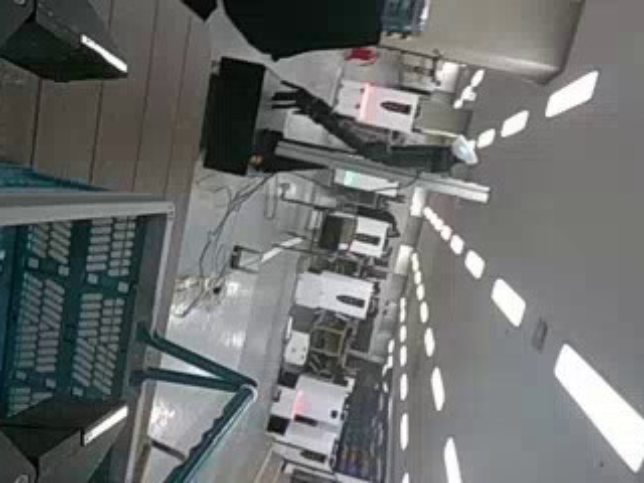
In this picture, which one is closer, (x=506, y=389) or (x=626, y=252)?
(x=626, y=252)

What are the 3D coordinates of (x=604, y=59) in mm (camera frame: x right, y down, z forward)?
(2549, -1645, 3829)

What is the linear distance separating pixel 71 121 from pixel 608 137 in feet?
13.255

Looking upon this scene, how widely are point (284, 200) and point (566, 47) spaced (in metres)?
3.489

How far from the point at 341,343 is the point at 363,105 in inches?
159.40

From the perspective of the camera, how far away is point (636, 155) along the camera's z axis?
9.878 ft

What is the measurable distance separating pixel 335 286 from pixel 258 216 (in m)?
2.710

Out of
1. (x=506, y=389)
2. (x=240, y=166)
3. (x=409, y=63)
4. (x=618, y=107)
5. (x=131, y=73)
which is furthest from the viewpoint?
(x=409, y=63)

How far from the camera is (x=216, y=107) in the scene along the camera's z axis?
7.301 ft

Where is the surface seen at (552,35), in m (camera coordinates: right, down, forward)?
(2.507, -2.248, 4.648)

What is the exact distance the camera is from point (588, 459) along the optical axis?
8.736 ft

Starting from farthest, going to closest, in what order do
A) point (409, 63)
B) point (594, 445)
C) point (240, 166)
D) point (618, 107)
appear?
point (409, 63), point (618, 107), point (594, 445), point (240, 166)

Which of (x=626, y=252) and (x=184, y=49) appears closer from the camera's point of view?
(x=184, y=49)

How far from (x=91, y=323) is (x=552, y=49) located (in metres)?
5.502

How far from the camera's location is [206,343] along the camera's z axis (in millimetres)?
3318

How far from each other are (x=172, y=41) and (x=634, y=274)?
10.176 feet

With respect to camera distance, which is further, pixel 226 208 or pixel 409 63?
pixel 409 63

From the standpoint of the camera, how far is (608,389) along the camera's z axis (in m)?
2.657

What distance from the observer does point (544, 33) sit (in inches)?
183.37

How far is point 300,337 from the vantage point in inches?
255.00

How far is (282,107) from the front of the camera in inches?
90.87

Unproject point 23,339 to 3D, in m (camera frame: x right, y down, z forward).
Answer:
(-0.296, 0.097, 0.440)

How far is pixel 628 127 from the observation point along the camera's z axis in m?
3.196
